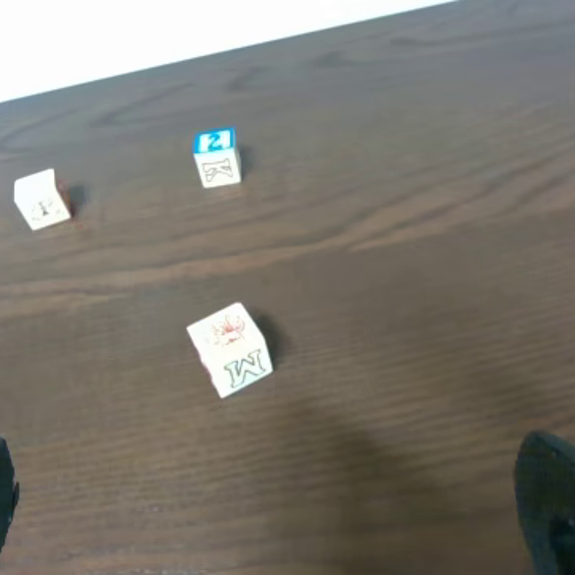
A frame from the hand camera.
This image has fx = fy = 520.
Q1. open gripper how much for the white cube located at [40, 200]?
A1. Looks like 3.2 cm.

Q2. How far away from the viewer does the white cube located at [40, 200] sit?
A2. 37.6 cm, roughly.

